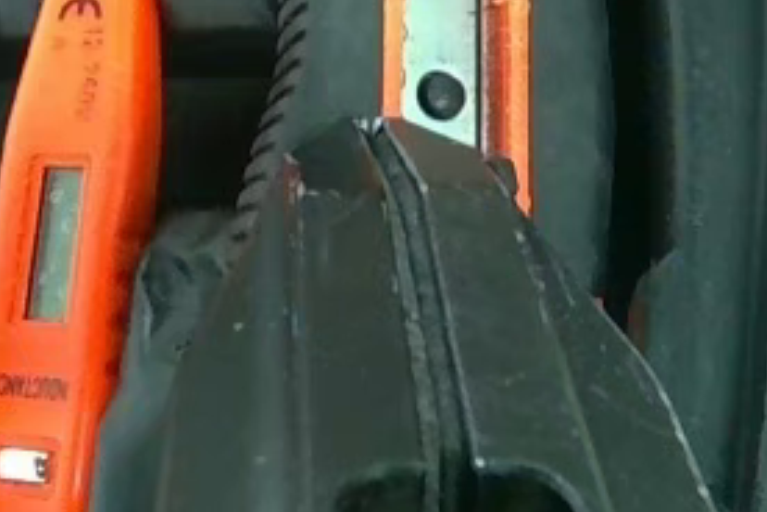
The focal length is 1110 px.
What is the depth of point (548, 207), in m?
0.111
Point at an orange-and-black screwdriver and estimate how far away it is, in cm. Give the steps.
Position in the image: (81, 134)
Edges: (1, 159), (157, 183)
Apparent size = sqrt((157 - 1)^2 + (183 - 159)^2) = 158 px
True size: about 1.8 cm
Distance = focal length * true size / apparent size = 1110 * 1.8 / 158 = 12.6 cm
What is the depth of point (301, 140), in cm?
10.5
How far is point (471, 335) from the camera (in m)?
0.065
